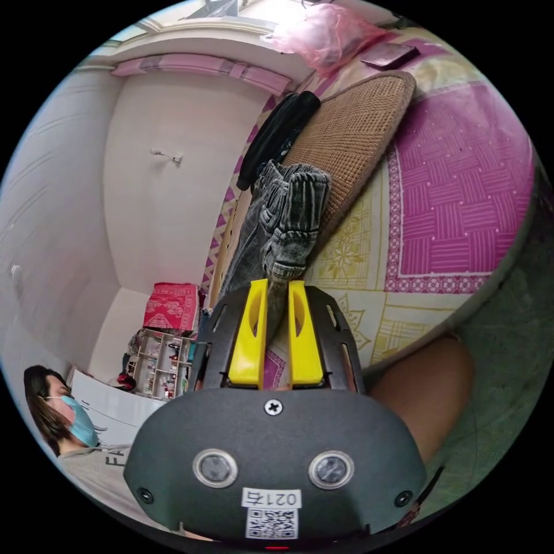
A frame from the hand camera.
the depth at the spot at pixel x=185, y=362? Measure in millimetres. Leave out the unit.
3979

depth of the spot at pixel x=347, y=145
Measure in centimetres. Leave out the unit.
27.5

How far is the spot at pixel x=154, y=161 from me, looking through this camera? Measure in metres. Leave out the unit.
2.022

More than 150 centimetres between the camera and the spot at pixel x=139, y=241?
Yes

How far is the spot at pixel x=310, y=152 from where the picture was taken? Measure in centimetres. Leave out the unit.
44.3

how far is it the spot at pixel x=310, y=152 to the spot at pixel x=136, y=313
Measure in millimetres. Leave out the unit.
6037

